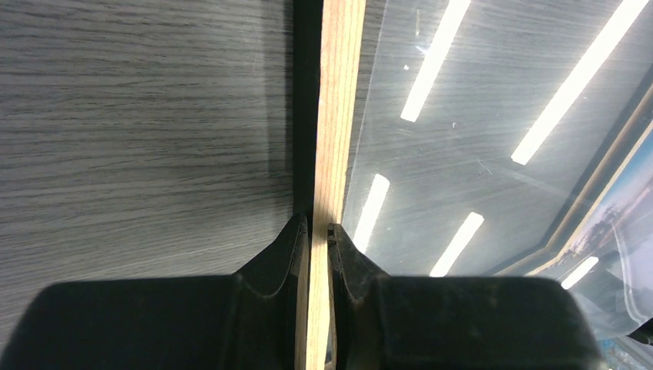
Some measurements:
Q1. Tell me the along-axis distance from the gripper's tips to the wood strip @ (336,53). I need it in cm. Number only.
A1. 2.8

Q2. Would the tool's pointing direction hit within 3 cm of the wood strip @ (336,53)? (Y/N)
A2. N.

